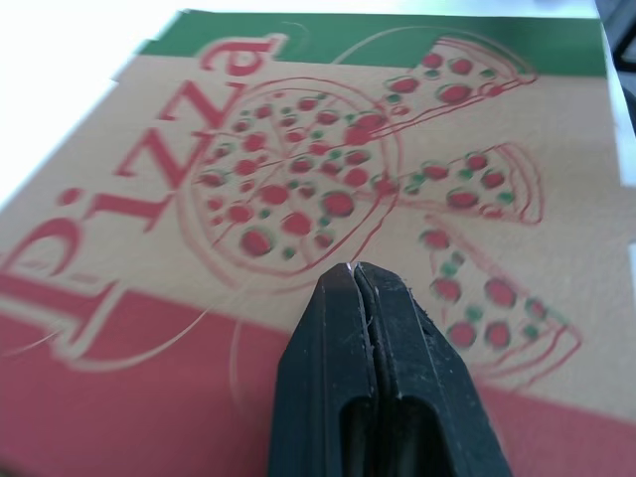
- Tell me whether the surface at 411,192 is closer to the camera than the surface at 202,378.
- no
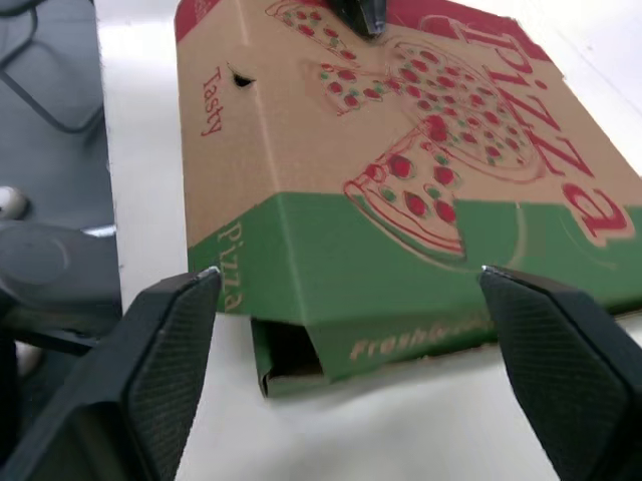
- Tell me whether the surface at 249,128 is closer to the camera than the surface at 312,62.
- yes
